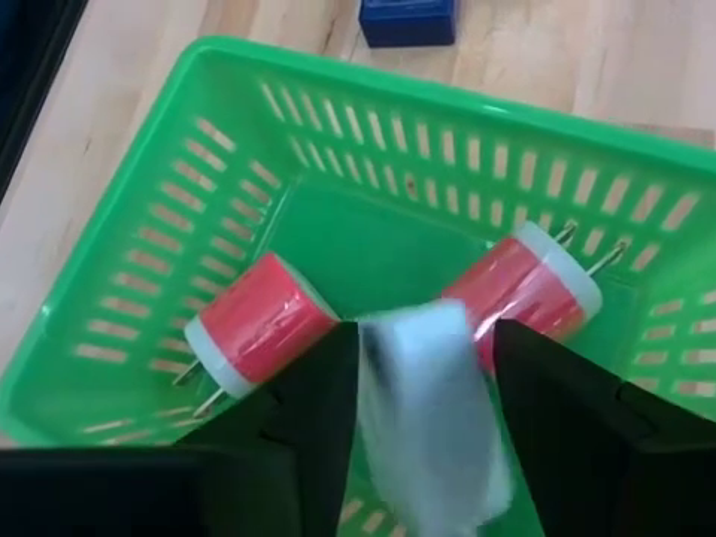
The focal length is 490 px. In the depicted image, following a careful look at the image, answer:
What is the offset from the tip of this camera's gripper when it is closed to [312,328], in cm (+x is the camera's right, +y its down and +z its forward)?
(-3.1, -0.1, 2.5)

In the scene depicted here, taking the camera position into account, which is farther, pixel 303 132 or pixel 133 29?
pixel 133 29

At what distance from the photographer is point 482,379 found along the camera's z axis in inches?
4.47

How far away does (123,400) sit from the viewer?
0.147 metres

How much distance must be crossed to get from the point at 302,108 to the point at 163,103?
37 millimetres

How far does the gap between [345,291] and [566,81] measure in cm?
10.6

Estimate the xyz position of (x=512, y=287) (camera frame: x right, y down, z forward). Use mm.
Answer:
(38, 5, 116)

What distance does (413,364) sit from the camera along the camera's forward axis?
4.28 inches

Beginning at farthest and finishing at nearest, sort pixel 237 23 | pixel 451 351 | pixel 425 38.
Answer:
pixel 237 23 > pixel 425 38 > pixel 451 351

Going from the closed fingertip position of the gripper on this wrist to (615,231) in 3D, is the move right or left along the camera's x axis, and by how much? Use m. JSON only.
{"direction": "right", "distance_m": 0.049}

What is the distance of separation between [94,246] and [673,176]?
0.140 meters

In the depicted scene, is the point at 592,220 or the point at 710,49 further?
the point at 710,49

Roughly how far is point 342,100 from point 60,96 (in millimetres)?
173

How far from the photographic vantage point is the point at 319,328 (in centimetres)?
13.3

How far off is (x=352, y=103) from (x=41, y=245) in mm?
159

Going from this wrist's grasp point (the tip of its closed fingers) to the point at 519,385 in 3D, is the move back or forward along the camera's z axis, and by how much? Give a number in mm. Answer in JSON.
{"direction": "back", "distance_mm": 21}

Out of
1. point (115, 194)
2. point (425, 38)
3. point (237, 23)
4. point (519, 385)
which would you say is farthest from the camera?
point (237, 23)

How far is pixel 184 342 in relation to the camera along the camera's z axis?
0.165 m

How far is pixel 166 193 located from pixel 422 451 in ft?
0.329

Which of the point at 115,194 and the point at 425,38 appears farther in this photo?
the point at 425,38

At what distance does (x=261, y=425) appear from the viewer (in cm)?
6.5

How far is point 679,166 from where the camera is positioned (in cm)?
9.2

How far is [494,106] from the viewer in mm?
107

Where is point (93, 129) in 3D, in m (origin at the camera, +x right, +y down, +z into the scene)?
(-0.117, -0.062, 0.223)

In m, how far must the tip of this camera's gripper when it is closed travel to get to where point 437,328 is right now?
0.005

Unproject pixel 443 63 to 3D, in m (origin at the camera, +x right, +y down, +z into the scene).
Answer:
(0.032, -0.077, 0.180)

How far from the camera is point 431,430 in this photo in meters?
0.111
